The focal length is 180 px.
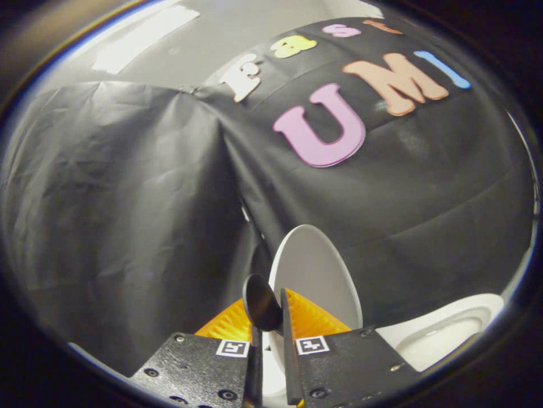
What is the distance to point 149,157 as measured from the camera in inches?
19.37

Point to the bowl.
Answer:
(444, 334)

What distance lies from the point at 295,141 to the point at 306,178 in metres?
0.145

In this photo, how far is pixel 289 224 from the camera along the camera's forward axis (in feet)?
1.791

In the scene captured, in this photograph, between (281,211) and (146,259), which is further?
(281,211)

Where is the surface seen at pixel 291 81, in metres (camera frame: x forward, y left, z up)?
(0.537, -0.071, 0.532)

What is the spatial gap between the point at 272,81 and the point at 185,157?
490 millimetres

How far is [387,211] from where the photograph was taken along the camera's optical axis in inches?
16.54

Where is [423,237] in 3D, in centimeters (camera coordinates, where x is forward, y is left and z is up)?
(36.6, -42.7, -10.3)

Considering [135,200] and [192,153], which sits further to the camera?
[192,153]

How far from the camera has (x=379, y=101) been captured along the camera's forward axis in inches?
15.62

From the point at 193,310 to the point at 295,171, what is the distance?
1.714 feet

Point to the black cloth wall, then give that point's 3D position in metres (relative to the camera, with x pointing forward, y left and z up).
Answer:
[122, 198], at (0.374, 0.410, 0.020)

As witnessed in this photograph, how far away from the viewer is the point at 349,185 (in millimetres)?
471

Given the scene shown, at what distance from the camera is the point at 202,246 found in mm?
437

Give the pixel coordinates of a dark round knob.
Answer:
(261,303)

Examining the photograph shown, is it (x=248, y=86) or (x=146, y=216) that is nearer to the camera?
(x=146, y=216)

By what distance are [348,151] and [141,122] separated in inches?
31.70

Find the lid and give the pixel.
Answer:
(317, 272)

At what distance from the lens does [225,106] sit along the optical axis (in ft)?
2.427

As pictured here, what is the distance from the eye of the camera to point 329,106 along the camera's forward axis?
47.8 cm
